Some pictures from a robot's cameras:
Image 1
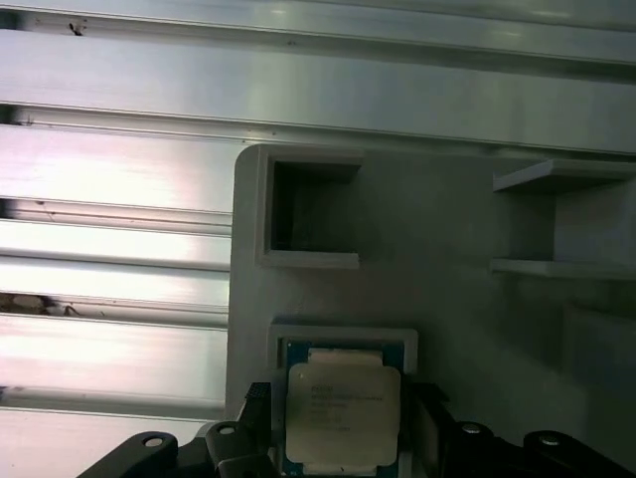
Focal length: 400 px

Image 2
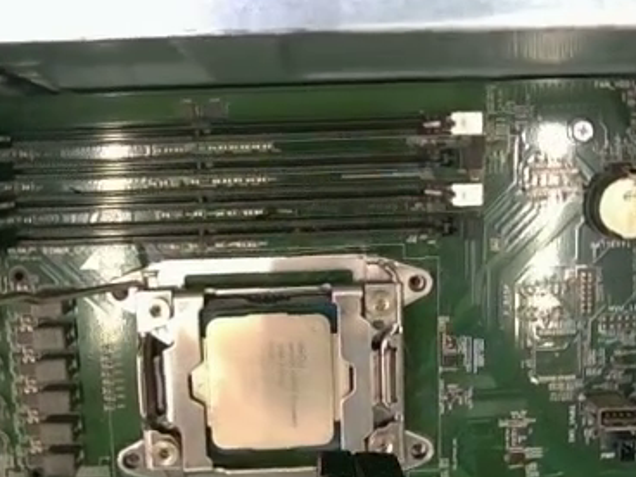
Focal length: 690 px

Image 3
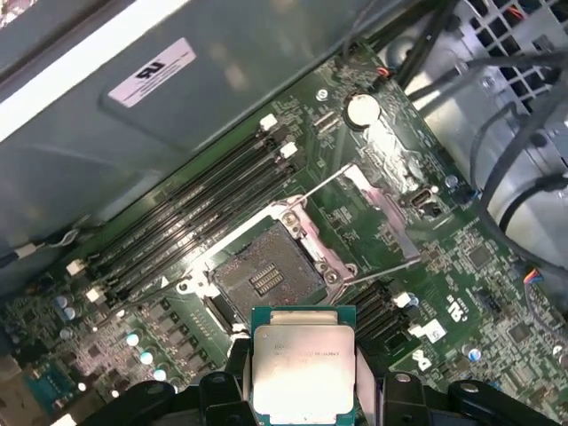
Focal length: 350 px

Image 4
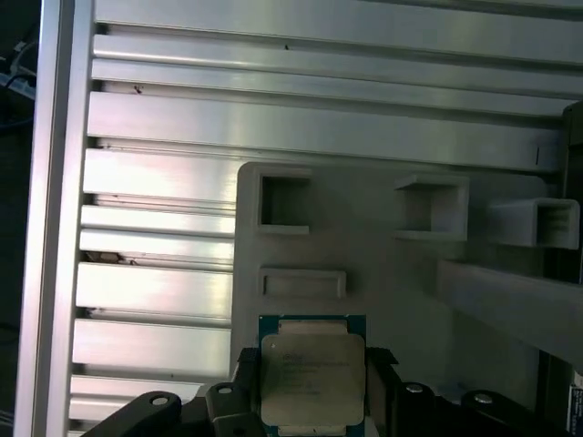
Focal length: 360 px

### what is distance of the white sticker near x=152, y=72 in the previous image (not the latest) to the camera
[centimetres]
The depth is 11.6 cm.

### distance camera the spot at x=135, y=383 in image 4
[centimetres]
Around 25.0 cm.

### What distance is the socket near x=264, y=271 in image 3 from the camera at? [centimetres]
22.7 cm.

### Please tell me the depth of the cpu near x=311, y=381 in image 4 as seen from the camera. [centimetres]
The camera is 14.7 cm from the cpu near x=311, y=381 in image 4.

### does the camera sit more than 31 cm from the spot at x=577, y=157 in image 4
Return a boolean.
false

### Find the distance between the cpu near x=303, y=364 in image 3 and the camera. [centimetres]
About 14.8 cm from the camera.

